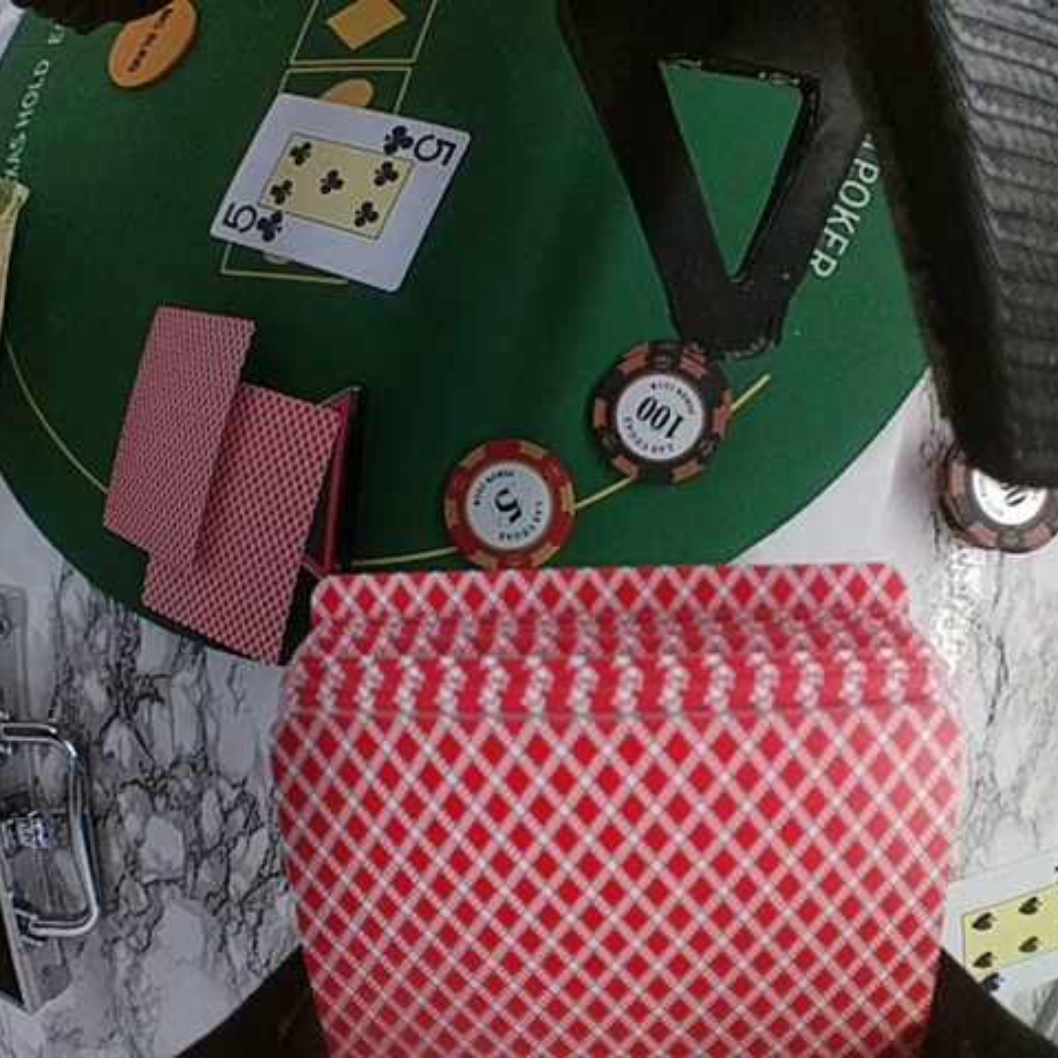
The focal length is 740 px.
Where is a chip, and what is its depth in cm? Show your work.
Pixel: (662, 413)
Edge pixels: (662, 342), (662, 481)
Size in pixels = 481 - 342 = 139 px
Real size ~ 4.3 cm
Distance = focal length * real size / size in pixels = 740 * 4.3 / 139 = 22.9 cm
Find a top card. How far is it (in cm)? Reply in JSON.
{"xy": [338, 188], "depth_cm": 23.4}
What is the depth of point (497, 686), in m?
0.062
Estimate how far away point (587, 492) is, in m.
0.230
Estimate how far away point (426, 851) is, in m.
0.061
